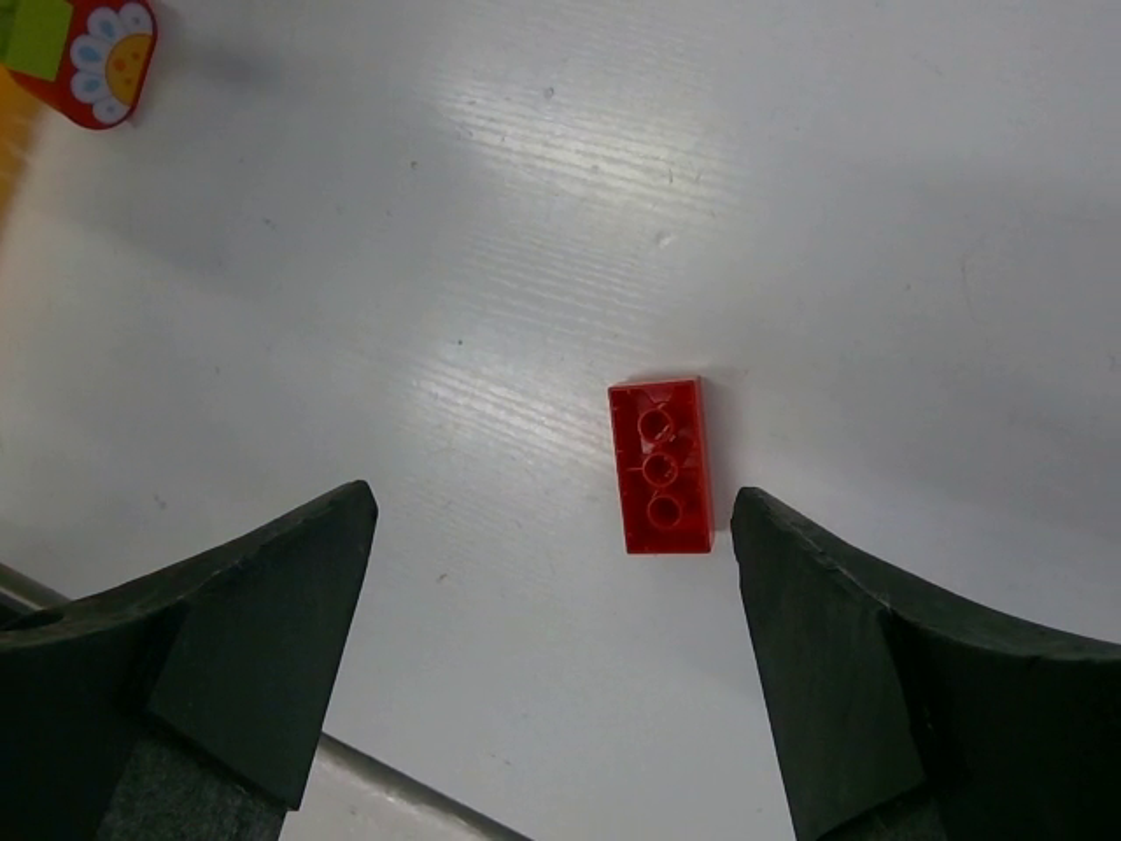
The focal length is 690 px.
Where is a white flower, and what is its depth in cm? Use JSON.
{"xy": [111, 56], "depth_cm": 29.5}
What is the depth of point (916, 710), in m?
0.068
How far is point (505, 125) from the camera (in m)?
0.269
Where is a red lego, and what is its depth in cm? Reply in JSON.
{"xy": [655, 416], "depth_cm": 25.1}
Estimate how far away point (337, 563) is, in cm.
13.0
